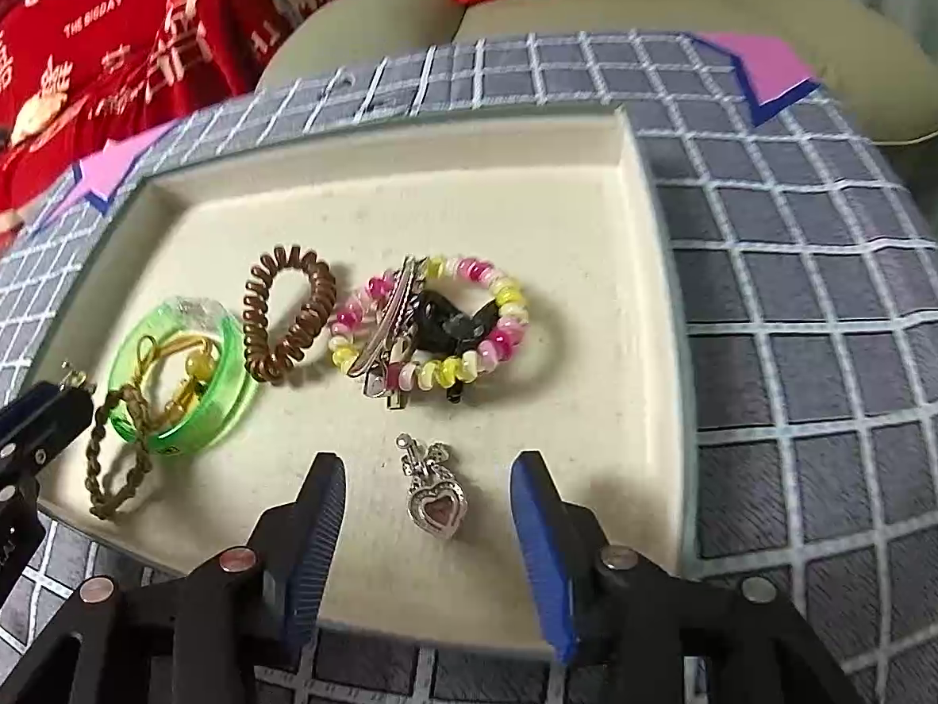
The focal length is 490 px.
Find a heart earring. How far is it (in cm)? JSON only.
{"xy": [436, 505], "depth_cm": 14.8}
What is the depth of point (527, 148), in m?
0.211
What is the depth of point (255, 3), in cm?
64.4
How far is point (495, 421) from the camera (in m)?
0.161
